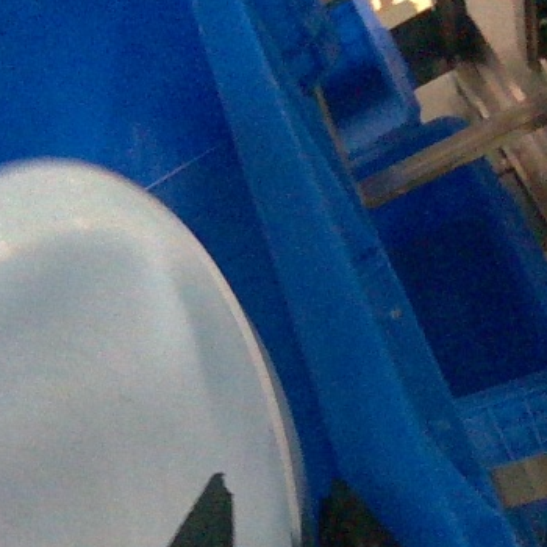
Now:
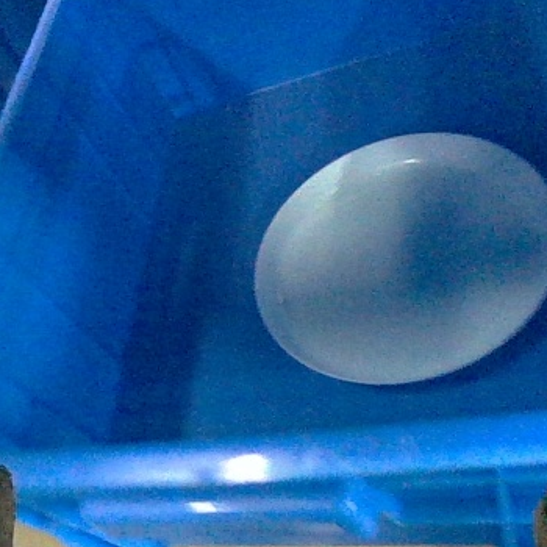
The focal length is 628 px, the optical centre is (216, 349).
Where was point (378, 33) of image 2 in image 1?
[131, 162]
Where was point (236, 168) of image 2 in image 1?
hidden
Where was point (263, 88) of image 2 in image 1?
hidden
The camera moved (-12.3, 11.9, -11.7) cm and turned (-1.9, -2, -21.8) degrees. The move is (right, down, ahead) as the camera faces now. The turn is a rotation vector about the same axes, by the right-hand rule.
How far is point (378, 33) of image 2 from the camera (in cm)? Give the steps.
Match in image 1: (131, 162)
Lens distortion: small
Corrected for the turn = (131, 162) rotated by (1.9, 2, 21.8) degrees = (232, 126)
Parallax in x = 232 - 378 = -146 px
Pixels from centre = 232 - 216 = 16 px
Depth = (focal length · move right - pixels from centre · move ahead) / parallax = (628 · (-12.3) - 16 · (-11.7)) / (-146) = (-7724.4 - (-187.2)) / (-146) = -7537.2 / (-146) = 51.6 cm
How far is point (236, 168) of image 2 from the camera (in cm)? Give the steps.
Match in image 1: hidden, so can't triangulate
Estimated depth ≈ 53.6 cm
